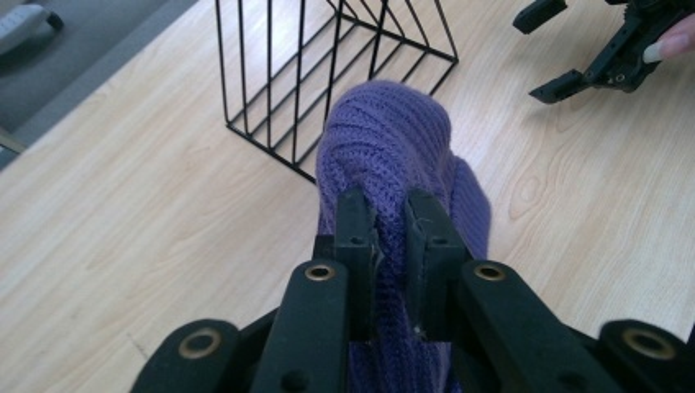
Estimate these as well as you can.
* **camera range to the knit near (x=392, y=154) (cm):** 11.3
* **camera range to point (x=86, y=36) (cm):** 139.1
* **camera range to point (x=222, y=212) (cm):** 32.5
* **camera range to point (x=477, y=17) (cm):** 38.4
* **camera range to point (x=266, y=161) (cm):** 34.2
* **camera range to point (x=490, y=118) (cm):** 32.9
